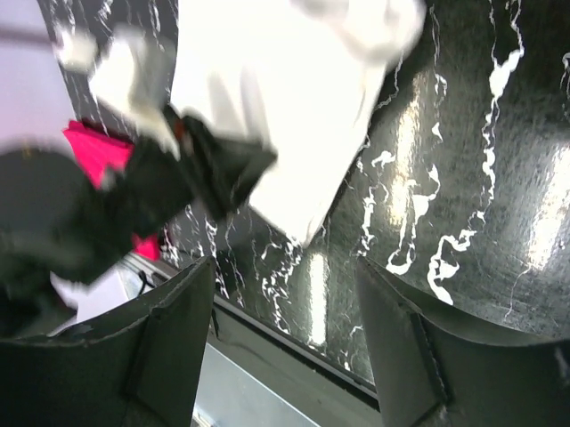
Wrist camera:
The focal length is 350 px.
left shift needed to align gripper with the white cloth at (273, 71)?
Yes.

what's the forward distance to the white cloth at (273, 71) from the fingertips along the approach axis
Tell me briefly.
The white cloth at (273, 71): 0.226 m.

